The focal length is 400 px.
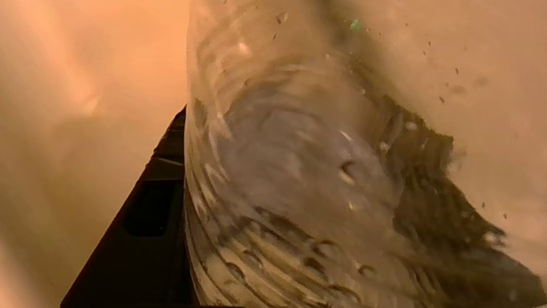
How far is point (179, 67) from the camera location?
10.64 inches

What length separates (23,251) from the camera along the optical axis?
0.24 m

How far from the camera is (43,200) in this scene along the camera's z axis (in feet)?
0.79

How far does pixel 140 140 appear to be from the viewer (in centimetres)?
26.1

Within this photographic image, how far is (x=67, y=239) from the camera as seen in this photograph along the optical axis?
0.25 meters

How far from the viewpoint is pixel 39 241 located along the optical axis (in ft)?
0.79

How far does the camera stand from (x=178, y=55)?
0.883 feet
